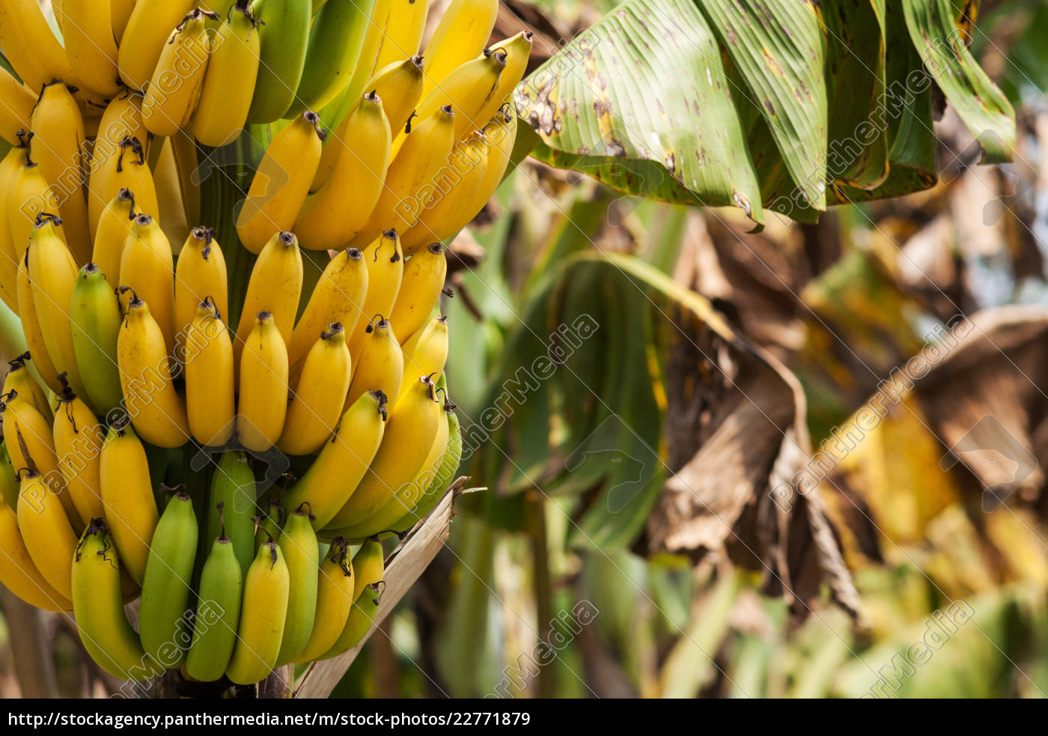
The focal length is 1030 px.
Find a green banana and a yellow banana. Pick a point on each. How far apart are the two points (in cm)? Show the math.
Green banana: pixel (170, 583), depth ≈ 71.5 cm
Yellow banana: pixel (55, 296), depth ≈ 72.0 cm
Gap in the image plane ≈ 21.5 cm
Depth gap = 72.0 − 71.5 = 0.5 cm
Straight-line distance = √(gap in the image plane² + depth gap²) = √(21.5² + 0.5²) = 21.5 cm
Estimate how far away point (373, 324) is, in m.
0.754
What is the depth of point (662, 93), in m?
1.006
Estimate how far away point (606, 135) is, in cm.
94.6
